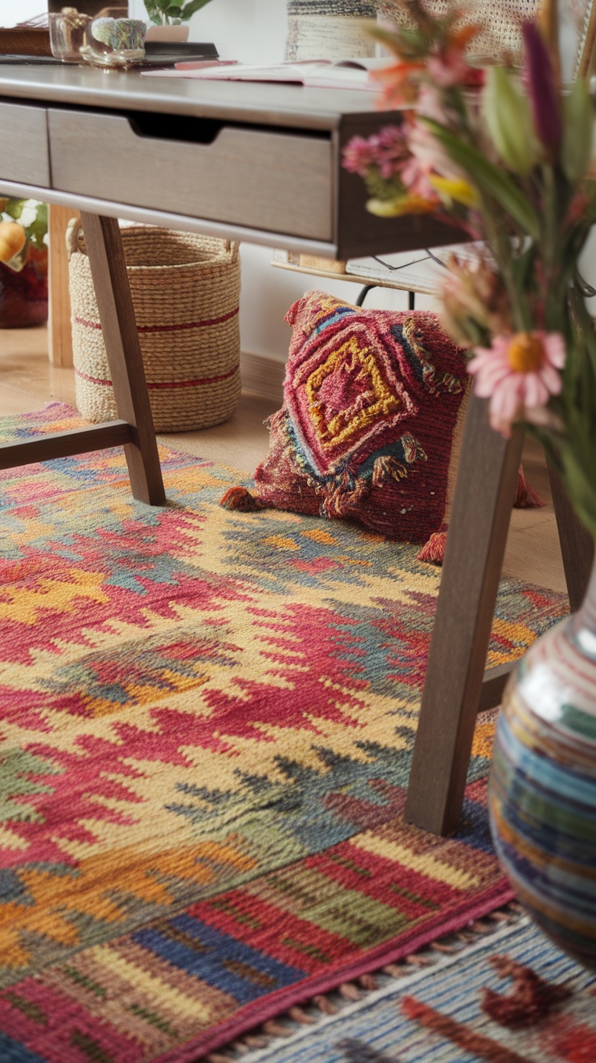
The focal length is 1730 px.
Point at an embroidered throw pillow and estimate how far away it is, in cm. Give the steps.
Location: (364, 421)
Edges: (351, 518), (380, 310)
Span in the image = √((380 - 351)² + (518 - 310)²) = 210 px
Physical span ≈ 39.3 cm
Depth = focal length × physical span / span in the image = 1730 × 39.3 / 210 = 323.8 cm
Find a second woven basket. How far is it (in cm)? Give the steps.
Location: (165, 326)
Edges: (148, 228), (181, 429)
Span in the image = √((181 - 148)² + (429 - 228)²) = 204 px
Physical span ≈ 47.0 cm
Depth = focal length × physical span / span in the image = 1730 × 47.0 / 204 = 398.6 cm
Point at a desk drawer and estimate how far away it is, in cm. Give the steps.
Location: (197, 170)
Edges: (51, 145), (331, 191)
Span in the image = √((331 - 51)² + (191 - 145)²) = 284 px
Physical span ≈ 35.2 cm
Depth = focal length × physical span / span in the image = 1730 × 35.2 / 284 = 214.4 cm
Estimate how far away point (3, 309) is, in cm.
510.0
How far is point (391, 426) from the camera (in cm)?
318.3
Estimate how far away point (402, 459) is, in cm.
319.4
